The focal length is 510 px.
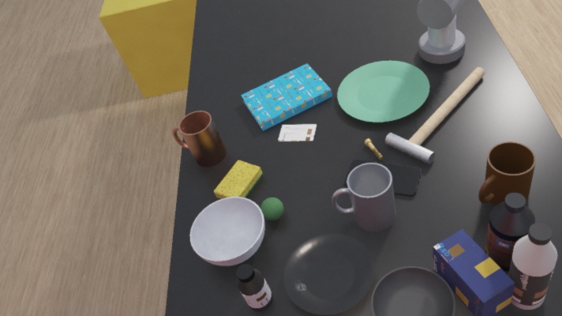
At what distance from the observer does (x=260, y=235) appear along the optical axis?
3.202ft

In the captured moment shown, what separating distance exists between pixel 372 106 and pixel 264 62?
1.235ft

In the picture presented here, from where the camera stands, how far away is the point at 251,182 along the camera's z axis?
113.1cm

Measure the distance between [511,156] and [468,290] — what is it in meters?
0.300

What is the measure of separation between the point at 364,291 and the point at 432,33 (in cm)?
67.8

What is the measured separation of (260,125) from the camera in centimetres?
127.7

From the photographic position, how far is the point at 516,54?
213.7 cm

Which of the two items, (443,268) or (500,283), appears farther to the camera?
(443,268)

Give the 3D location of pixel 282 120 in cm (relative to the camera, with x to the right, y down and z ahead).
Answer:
(0.5, -9.2, 126.9)

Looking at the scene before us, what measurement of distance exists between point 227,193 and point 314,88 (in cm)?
36.2

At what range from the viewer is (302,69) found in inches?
53.16

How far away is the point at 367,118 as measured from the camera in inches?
46.76

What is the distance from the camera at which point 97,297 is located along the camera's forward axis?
1815 millimetres

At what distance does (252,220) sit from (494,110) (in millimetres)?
588

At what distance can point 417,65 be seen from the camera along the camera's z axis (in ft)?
4.239

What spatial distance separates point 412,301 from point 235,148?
0.567 m

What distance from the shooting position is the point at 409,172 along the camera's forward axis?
106.1 centimetres

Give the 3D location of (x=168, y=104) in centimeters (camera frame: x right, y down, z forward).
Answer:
(-53.1, -25.1, 246.1)

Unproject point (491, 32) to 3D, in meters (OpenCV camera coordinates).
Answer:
(0.541, -0.322, 1.310)
